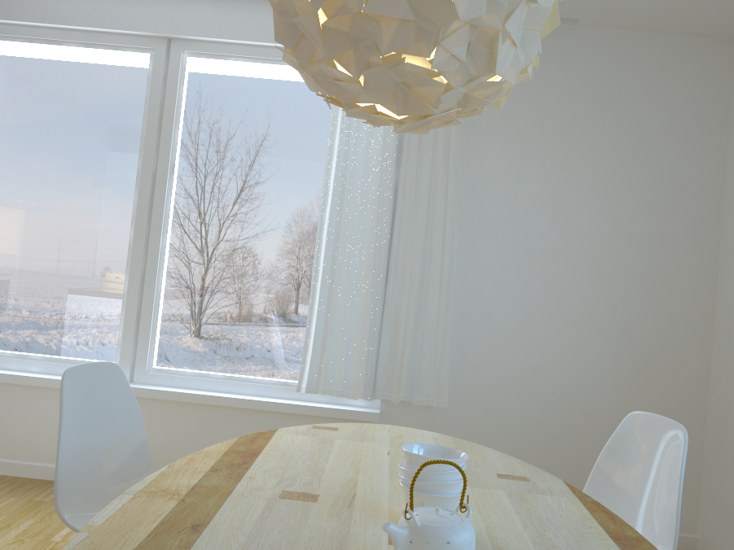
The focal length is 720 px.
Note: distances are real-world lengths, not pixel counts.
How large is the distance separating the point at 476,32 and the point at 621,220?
273 cm

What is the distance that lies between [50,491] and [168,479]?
2.36m

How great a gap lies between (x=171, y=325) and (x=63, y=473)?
6.25 feet

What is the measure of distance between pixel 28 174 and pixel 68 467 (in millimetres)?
2412

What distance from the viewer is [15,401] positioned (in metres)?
3.92

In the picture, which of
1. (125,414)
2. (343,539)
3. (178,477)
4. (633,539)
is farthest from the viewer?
(125,414)

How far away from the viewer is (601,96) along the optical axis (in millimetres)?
3819

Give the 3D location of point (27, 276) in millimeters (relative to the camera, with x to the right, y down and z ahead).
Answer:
(-1890, 6, 4019)

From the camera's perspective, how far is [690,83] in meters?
3.80

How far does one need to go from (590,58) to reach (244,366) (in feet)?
8.22

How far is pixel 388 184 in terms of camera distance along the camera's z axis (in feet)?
12.3

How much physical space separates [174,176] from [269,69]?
798mm

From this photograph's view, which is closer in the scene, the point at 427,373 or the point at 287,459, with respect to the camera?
the point at 287,459

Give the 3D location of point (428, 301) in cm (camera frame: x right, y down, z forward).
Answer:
(32, 14, 378)

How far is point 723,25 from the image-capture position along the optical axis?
3.62m

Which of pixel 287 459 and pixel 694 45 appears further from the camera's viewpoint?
pixel 694 45

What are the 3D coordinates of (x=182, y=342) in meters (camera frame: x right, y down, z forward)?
(-1.02, 0.37, 3.99)

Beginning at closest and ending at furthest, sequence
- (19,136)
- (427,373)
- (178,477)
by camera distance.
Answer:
(178,477), (427,373), (19,136)

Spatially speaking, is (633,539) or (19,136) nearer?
(633,539)

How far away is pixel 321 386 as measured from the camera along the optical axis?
3.75 metres

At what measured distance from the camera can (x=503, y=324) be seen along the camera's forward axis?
3.84m

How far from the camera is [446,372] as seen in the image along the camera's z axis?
3.77 m

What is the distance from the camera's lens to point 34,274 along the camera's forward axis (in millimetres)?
4017
